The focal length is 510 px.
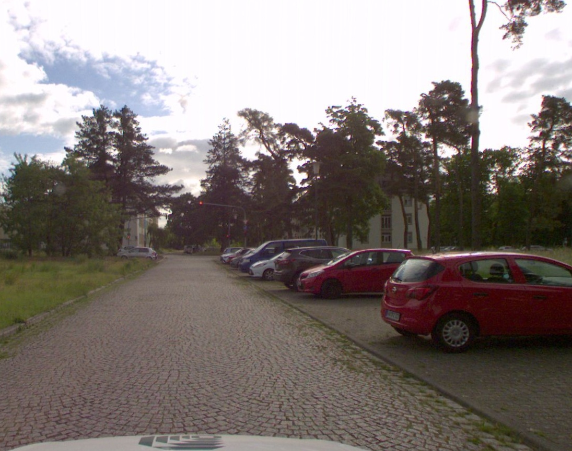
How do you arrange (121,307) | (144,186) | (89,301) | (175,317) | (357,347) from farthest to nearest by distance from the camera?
(144,186)
(89,301)
(121,307)
(175,317)
(357,347)

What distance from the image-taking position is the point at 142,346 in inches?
296

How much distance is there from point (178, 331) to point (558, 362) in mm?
5611

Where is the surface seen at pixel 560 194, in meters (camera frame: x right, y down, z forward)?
(36.04, -3.93, 79.92)

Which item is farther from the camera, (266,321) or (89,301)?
(89,301)

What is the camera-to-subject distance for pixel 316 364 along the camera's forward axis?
6.88m

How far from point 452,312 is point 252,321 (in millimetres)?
3844

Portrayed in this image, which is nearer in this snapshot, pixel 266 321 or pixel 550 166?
pixel 266 321

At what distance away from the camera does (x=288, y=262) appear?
1821 centimetres

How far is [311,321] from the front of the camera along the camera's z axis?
11.4 meters

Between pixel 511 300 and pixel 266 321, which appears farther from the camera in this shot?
pixel 266 321

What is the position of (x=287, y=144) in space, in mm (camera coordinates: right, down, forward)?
(-375, -7945, 52005)

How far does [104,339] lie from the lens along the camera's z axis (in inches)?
317

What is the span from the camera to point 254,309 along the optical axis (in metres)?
12.7

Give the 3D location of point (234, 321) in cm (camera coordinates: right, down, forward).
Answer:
(-113, 197, 1040)

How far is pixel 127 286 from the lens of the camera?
19.9 m

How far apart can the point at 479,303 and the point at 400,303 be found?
1101mm

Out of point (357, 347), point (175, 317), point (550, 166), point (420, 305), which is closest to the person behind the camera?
point (420, 305)

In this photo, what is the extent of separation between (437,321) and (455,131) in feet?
164

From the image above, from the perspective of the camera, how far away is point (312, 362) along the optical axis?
6.94 metres

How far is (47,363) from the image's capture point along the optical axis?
6.44m

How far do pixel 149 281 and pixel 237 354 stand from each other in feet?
55.8

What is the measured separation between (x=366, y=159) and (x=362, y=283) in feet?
156
